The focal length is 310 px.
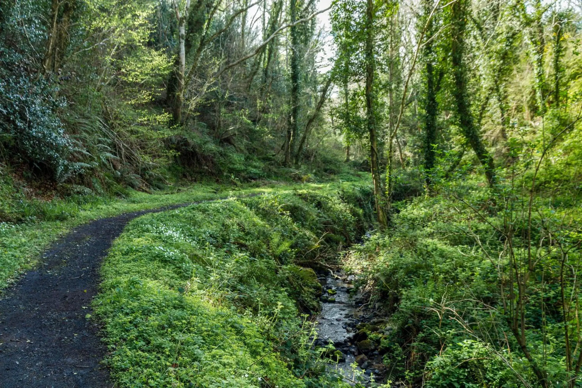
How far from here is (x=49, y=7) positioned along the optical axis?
1184cm

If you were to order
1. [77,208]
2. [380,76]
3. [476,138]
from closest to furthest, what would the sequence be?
1. [77,208]
2. [476,138]
3. [380,76]

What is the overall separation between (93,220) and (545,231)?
10.9 m

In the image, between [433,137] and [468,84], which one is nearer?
[468,84]

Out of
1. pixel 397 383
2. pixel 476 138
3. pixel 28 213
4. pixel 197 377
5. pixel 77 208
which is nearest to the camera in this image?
pixel 197 377

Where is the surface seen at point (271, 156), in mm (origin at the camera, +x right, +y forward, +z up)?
(-1770, 28094, 3356)

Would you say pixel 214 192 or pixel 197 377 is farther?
pixel 214 192

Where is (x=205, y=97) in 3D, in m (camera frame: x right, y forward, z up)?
(-6.93, 25.41, 7.81)

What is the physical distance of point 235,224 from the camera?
33.4 ft

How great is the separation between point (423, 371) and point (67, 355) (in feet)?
18.0

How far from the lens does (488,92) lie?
638 inches

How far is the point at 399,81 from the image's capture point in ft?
69.2

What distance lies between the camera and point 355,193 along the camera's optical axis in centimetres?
2092

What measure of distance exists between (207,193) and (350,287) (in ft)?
30.6

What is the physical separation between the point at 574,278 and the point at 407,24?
698 inches

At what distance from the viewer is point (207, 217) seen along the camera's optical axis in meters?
10.0

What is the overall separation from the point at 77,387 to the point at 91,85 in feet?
49.7

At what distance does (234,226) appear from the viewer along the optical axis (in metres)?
10.0

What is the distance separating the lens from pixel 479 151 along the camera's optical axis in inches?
567

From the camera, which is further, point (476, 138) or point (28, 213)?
point (476, 138)

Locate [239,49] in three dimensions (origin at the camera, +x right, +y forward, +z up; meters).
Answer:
(-4.70, 28.62, 13.21)

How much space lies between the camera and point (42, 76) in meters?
10.8

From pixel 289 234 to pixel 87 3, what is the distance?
1247cm
